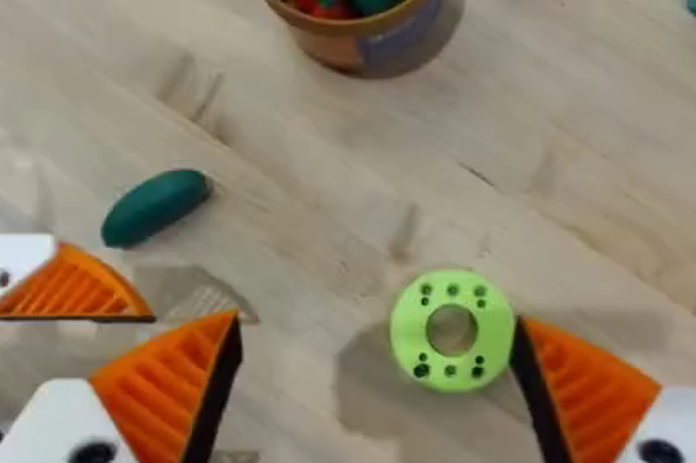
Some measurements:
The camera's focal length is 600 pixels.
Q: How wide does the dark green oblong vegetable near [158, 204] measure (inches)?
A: In reality, the dark green oblong vegetable near [158, 204] is 1.3 in wide.
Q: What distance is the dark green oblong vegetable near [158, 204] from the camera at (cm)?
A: The range from the camera to the dark green oblong vegetable near [158, 204] is 40.9 cm.
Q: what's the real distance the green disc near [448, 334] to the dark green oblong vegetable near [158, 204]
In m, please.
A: In the real scene, the green disc near [448, 334] and the dark green oblong vegetable near [158, 204] are separated by 0.221 m, point to point.
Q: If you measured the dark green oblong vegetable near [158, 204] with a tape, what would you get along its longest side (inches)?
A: The physical length of the dark green oblong vegetable near [158, 204] comes to roughly 3.3 in.
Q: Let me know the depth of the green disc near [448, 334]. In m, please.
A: From the lens, the green disc near [448, 334] is about 0.428 m away.
